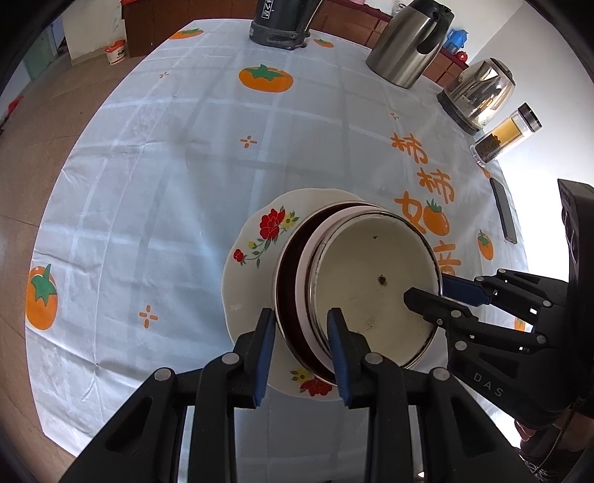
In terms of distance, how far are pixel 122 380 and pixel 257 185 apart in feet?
0.82

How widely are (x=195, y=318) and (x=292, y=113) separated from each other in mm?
283

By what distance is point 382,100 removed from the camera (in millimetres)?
344

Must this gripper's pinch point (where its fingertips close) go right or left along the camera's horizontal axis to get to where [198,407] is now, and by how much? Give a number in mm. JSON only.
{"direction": "left", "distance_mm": 29}

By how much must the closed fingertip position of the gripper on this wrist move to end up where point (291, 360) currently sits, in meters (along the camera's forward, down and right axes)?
(0.031, 0.045, -0.006)

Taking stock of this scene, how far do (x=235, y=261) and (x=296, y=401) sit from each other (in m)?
0.14

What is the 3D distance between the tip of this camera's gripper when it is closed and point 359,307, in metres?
0.07

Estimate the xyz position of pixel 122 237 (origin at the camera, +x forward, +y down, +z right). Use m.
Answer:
(0.182, -0.018, -0.181)

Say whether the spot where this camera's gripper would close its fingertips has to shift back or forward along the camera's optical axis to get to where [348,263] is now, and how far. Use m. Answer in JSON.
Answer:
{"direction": "forward", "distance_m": 0.044}

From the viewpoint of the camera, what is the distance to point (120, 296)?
0.555 feet

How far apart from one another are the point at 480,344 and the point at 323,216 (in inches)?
4.93

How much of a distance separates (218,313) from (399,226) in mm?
167

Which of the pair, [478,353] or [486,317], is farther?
[486,317]

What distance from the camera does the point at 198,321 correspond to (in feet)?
0.61

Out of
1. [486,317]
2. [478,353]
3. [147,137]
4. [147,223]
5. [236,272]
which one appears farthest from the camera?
[486,317]

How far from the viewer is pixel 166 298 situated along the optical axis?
0.18 m

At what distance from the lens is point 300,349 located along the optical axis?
0.388 feet

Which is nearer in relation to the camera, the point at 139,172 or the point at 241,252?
the point at 241,252

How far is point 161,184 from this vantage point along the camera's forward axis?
8.11 inches

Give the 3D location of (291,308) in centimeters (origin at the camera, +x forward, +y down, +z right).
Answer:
(12.0, 2.8, -0.4)

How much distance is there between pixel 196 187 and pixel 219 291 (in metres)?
0.11

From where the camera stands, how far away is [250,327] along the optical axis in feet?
0.52

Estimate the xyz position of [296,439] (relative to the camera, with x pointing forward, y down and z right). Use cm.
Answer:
(17.4, 18.3, -0.3)

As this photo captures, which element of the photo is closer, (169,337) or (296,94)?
(169,337)

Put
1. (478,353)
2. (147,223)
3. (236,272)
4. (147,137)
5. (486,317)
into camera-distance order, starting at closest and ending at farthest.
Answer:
1. (478,353)
2. (236,272)
3. (147,223)
4. (147,137)
5. (486,317)

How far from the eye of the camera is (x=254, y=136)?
0.25 metres

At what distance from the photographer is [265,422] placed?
0.569ft
